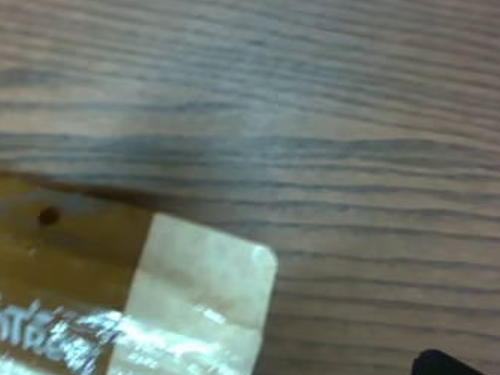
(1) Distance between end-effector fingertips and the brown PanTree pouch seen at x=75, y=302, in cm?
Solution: around 7.0 centimeters
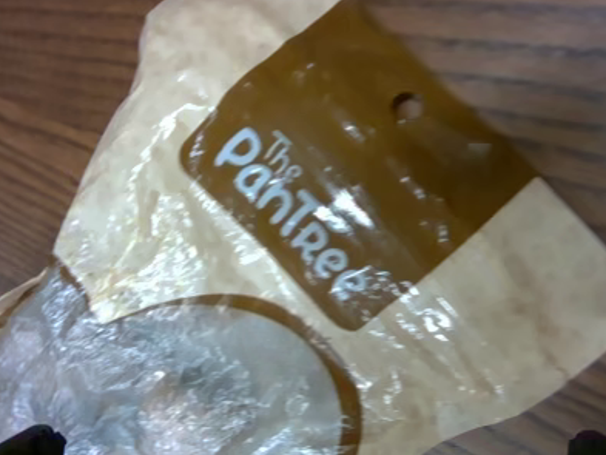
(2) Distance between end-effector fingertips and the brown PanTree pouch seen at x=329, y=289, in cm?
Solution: around 5.1 centimeters
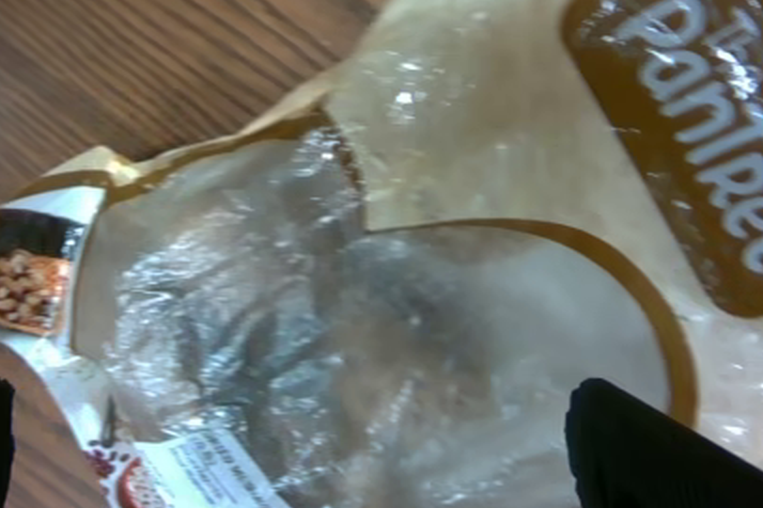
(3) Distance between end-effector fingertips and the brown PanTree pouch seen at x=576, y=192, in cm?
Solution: around 6.5 centimeters
